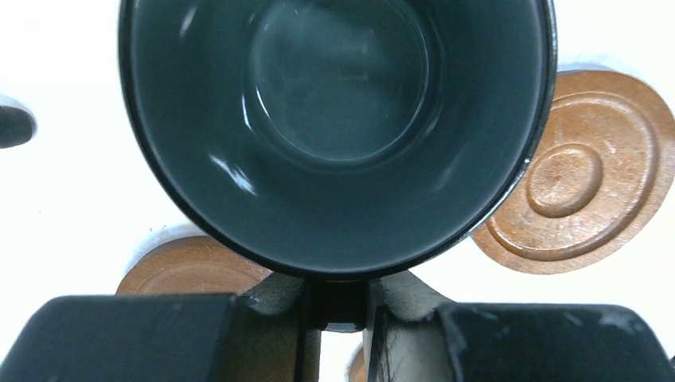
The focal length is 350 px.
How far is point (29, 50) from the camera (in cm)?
15.3
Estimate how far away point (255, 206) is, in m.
0.095
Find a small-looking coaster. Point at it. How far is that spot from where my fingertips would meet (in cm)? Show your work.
Where the fingertips would meet: pixel (343, 235), depth ≈ 14.9 cm
Small-looking coaster: pixel (584, 200), depth ≈ 18.3 cm
Forward = object depth - fingertip depth = 18.3 - 14.9 = 3.4 cm
Right of the fingertips ≈ 13.0 cm
Down from the fingertips ≈ -1.4 cm
Total distance = sqrt(forward^2 + right^2 + down^2) = sqrt(3.4^2 + 13.0^2 + (-1.4)^2) = 13.5 cm
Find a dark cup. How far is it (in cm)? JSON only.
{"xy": [338, 117], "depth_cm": 11.8}
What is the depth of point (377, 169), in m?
0.115
